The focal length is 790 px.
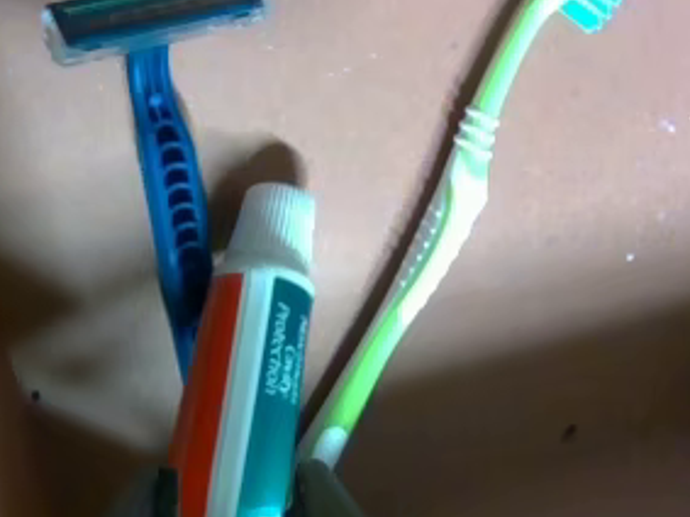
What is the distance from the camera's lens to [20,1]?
0.473 ft

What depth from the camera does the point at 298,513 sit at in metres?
0.083

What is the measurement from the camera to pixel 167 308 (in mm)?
173

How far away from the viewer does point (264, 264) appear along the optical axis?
15.4 centimetres

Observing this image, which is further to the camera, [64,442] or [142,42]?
[64,442]

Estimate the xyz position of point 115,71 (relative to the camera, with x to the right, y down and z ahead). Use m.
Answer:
(-0.047, -0.038, 0.156)

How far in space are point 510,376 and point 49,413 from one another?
120 millimetres

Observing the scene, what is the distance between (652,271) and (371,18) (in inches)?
4.22

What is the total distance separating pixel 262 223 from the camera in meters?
0.162

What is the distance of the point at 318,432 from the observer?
0.198 m

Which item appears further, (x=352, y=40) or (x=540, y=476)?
(x=540, y=476)

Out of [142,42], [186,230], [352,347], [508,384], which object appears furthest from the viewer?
[508,384]

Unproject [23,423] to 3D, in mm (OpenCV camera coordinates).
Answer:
(-73, 38, 173)

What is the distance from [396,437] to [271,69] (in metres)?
0.104

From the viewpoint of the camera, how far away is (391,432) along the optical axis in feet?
0.704

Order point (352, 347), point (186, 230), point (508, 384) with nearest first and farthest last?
point (186, 230), point (352, 347), point (508, 384)

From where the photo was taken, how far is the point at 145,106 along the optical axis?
0.514ft

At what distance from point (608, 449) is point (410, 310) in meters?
0.084

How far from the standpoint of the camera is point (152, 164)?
0.528 ft

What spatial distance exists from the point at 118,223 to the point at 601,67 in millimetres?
119

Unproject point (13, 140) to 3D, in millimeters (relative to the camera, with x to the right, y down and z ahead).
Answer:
(-68, -24, 153)

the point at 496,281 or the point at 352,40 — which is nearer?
the point at 352,40

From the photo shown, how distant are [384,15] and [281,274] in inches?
2.44
